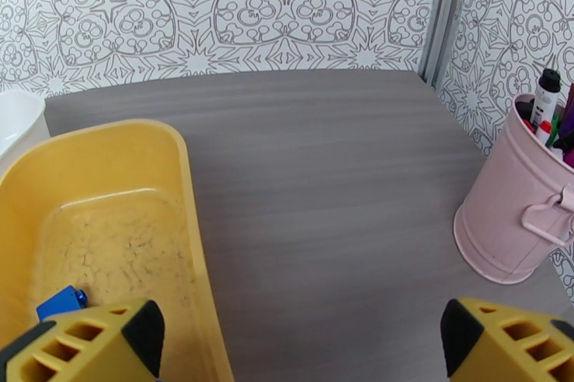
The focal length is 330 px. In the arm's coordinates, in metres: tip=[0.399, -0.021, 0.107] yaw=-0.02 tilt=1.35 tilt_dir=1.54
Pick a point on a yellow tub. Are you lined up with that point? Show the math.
Yellow tub: pixel (98, 211)
Going straight down, the gripper lands at: (307, 380)
Gap right in the picture: about -0.170 m
Gap up in the picture: about 0.106 m
Picture right, in the arm's axes = (cos(yaw), sin(yaw)) = (cos(-0.02), sin(-0.02)) = (1.000, -0.020)
Picture up, in the arm's axes = (-sin(yaw), cos(yaw)) = (0.020, 1.000)
Move = gap right * picture right + gap up * picture up = -0.170 * (1.000, -0.020) + 0.106 * (0.020, 1.000) = (-0.168, 0.109) m
New position = tip + move = (0.399, -0.021) + (-0.168, 0.109) = (0.231, 0.088) m
Distance to move = sqrt((-0.168)^2 + 0.109^2) = 0.200 m
Lined up (within 0.02 m)? 0.200 >= 0.02, so no
